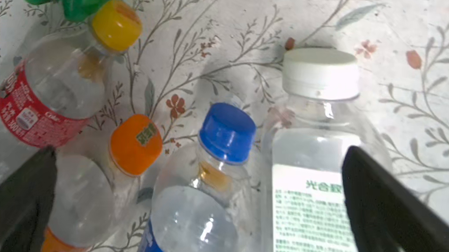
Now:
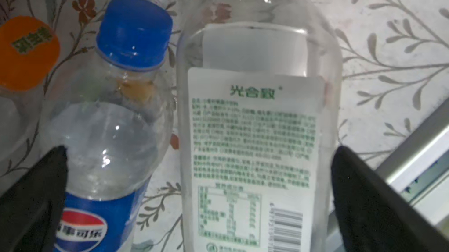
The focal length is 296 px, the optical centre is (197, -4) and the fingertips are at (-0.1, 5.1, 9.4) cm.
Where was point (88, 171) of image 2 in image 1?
[191, 249]
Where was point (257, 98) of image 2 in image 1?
[327, 191]
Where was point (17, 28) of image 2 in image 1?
[135, 124]
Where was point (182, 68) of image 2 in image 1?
[266, 163]
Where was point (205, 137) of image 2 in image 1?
[285, 223]
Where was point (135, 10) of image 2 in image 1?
[229, 115]
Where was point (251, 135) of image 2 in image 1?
[323, 223]
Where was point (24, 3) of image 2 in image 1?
[128, 99]
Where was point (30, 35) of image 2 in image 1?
[145, 130]
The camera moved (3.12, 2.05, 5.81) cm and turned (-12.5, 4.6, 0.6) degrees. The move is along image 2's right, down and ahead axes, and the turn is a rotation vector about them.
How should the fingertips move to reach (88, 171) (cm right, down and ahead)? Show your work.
Match in image 1: (191, 249)
Lens distortion: small
Corrected for the turn = (191, 249) rotated by (12.5, -4.6, -0.6) degrees = (172, 154)
Shift in x = 172 - 88 = 84 px
Pixels from centre = 172 - 197 = -25 px
Depth = (focal length * move right - pixels from centre * move ahead) / shift = (296 * 3.12 - (-25) * 5.81) / 84 = (923.52 - (-145.25)) / 84 = 1068.77 / 84 = 12.7 cm
Right of the camera ≈ -4.7 cm
Down from the camera ≈ 7.0 cm
Offset = (right, down, depth) - fingertips = (-4.7, 7.0, 12.7) - (-0.1, 5.1, 9.4) = (-4.6, 1.9, 3.3) cm
Between the fingers? no
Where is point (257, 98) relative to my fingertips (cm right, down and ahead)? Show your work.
Match in image 1: (327, 191)
Lens distortion: small
Corrected for the turn = (327, 191) rotated by (12.5, -4.6, -0.6) degrees = (289, 104)
Shift in x = 289 - 257 = 32 px
Pixels from centre = 289 - 197 = 92 px
Depth = (focal length * move right - pixels from centre * move ahead) / shift = (296 * 3.12 - 92 * 5.81) / 32 = (923.52 - 534.52) / 32 = 389 / 32 = 12.2 cm
Right of the camera ≈ 2.5 cm
Down from the camera ≈ 3.9 cm
Offset = (right, down, depth) - fingertips = (2.5, 3.9, 12.2) - (-0.1, 5.1, 9.4) = (2.6, -1.2, 2.8) cm
Between the fingers? no
